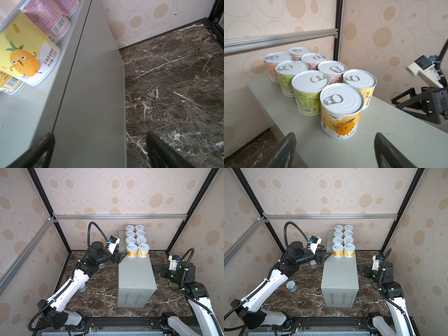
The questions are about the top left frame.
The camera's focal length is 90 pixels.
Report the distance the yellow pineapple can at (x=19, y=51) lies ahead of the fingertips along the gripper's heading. Roughly 5.0 cm
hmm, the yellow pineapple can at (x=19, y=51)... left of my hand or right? Left
